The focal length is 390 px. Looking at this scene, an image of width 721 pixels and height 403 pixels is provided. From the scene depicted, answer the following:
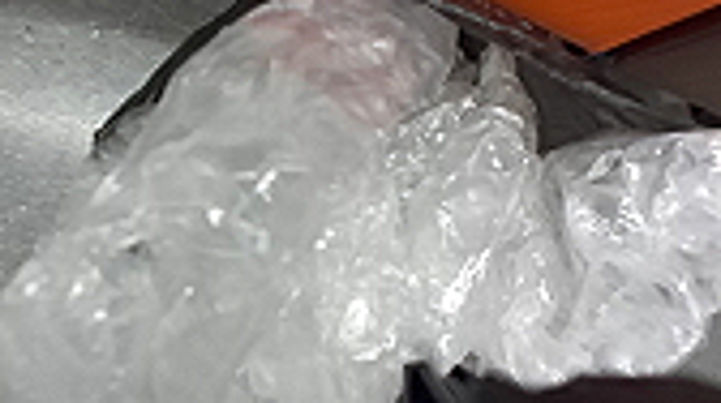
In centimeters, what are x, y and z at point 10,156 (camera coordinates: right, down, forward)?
(-29.5, -3.8, 32.8)

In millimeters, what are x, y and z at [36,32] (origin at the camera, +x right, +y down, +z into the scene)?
(-281, -147, 337)

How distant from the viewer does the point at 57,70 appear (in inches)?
13.51

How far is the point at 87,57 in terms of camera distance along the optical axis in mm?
354

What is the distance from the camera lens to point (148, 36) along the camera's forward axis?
377 millimetres

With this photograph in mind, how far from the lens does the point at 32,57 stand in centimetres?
33.5

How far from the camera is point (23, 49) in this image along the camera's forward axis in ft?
1.091

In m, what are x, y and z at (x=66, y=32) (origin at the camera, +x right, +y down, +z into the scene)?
(-0.263, -0.152, 0.348)

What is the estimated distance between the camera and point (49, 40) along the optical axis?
0.342 metres

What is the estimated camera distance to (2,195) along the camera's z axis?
323 millimetres

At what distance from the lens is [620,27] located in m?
0.492

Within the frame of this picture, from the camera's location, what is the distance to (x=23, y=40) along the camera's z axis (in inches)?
13.10
